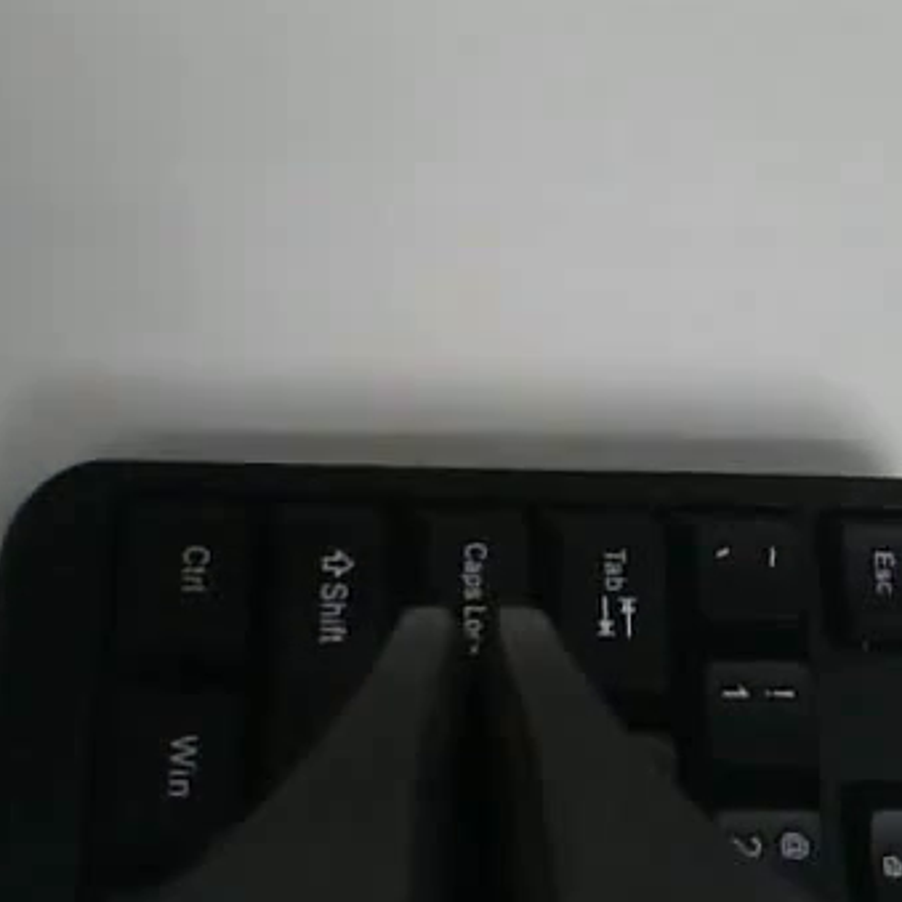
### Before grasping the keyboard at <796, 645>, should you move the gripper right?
Yes

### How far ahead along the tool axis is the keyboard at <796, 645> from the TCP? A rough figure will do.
0.05m

